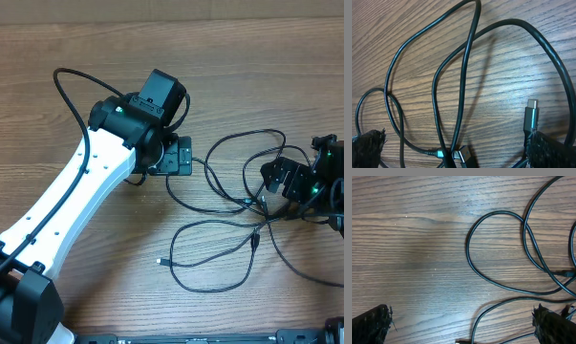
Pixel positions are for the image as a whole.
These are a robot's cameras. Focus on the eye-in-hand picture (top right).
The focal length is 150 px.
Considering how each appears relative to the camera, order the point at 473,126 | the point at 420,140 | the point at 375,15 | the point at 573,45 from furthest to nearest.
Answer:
the point at 375,15
the point at 420,140
the point at 473,126
the point at 573,45

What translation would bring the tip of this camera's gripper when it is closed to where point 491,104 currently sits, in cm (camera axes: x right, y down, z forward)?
(3.2, -1.3, 6.5)

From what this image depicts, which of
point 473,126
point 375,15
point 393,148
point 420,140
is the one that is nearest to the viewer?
point 473,126

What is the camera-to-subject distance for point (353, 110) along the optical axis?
27.7 cm

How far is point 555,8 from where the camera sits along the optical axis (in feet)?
0.453

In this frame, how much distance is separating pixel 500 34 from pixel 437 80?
0.301ft

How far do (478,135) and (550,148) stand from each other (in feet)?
0.306

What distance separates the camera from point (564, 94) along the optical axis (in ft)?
0.434

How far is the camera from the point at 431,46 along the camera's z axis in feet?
0.653

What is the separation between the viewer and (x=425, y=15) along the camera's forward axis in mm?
207

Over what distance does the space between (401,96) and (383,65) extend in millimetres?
66

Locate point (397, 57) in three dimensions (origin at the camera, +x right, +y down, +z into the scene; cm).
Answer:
(-9.8, -4.0, 22.0)

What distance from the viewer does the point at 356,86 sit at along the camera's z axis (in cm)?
27.6

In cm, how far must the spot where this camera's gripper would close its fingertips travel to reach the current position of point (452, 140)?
7.9

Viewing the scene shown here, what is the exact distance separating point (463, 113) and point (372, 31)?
223mm

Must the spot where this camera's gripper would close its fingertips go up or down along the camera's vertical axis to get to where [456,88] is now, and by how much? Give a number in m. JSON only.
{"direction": "up", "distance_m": 0.030}

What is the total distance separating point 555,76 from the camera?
0.445 feet

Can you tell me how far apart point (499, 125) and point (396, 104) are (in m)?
0.150

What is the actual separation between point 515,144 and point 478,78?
75 millimetres

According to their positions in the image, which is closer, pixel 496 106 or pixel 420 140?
pixel 496 106

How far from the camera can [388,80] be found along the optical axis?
22.4cm

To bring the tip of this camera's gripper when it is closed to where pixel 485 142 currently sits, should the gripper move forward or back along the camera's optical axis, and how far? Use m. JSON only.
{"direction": "forward", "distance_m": 0.066}

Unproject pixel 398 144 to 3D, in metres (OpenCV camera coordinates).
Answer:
(-0.096, 0.088, 0.219)

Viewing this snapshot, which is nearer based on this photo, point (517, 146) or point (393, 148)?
point (517, 146)

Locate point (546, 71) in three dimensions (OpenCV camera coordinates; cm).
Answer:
(7.5, -1.2, 13.9)

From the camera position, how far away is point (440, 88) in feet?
0.622
